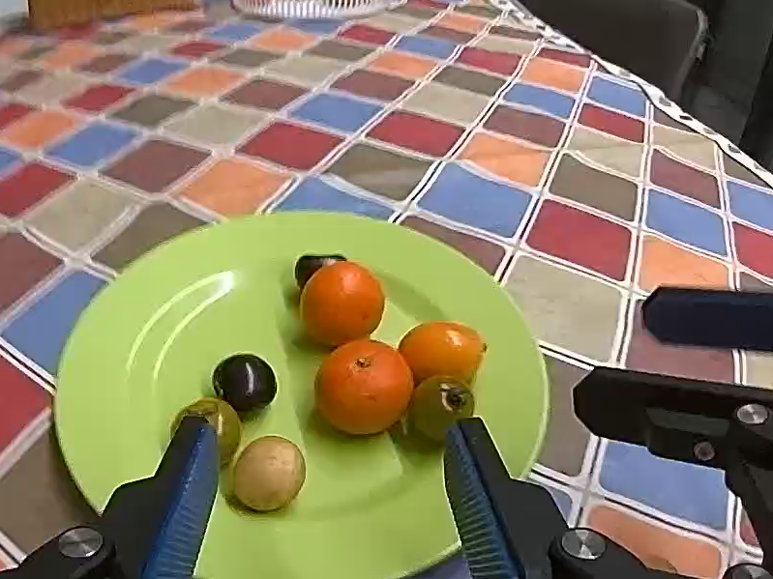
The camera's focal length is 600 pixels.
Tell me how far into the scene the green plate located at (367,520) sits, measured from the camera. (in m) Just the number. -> 0.208
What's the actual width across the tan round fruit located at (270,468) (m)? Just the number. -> 0.026
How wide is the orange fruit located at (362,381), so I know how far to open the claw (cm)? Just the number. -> 3.9
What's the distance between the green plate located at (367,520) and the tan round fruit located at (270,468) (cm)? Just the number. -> 4.1
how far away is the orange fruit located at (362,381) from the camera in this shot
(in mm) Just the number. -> 233
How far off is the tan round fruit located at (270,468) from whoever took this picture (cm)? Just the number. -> 20.8
